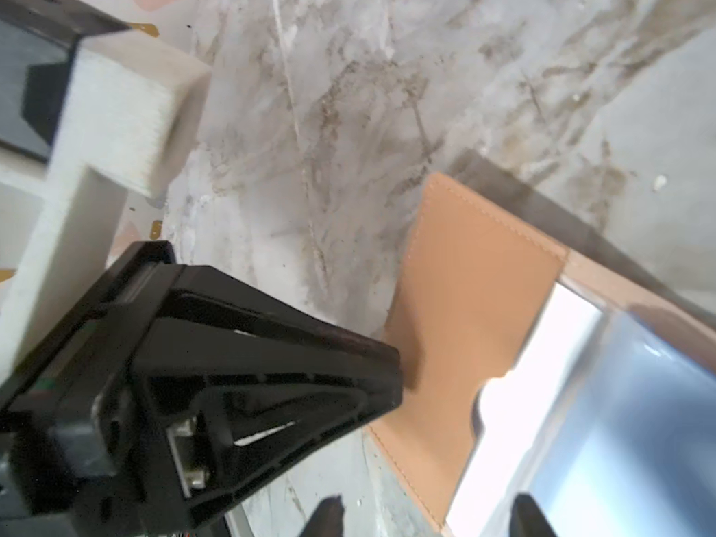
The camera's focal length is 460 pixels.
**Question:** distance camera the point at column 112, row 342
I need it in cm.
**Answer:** 13.3 cm.

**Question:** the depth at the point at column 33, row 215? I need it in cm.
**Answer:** 13.6 cm.

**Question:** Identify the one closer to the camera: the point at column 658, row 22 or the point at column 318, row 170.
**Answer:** The point at column 658, row 22.

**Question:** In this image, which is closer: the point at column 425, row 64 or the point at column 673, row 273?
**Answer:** The point at column 673, row 273.

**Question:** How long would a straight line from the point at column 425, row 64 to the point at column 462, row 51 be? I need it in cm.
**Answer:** 2.2 cm.

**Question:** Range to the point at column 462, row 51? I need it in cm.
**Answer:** 17.0 cm.

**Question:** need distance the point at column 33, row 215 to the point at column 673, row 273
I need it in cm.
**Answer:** 16.6 cm.

